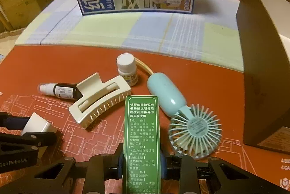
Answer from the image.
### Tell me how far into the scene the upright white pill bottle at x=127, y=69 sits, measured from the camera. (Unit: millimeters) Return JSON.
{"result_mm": 222}

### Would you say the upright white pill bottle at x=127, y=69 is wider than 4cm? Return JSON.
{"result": false}

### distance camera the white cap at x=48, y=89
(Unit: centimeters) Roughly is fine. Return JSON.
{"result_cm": 24}

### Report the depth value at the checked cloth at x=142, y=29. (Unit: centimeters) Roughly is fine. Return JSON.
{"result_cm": 32}

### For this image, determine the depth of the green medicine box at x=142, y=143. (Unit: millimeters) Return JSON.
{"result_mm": 119}

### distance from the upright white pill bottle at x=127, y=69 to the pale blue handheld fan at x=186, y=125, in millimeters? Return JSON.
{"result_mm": 107}

